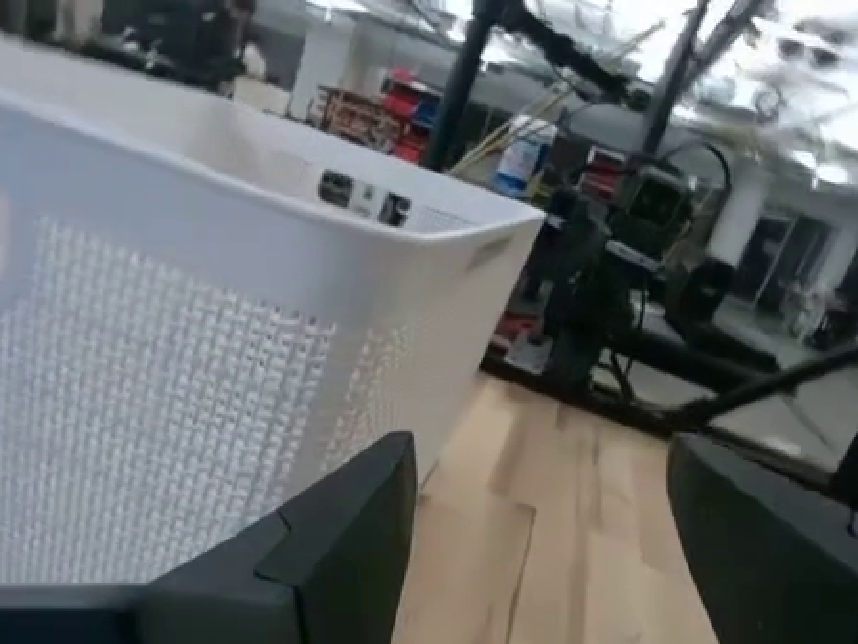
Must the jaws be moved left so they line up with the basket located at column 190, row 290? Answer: Yes
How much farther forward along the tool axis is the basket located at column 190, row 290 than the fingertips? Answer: 5.6 cm along the approach axis.
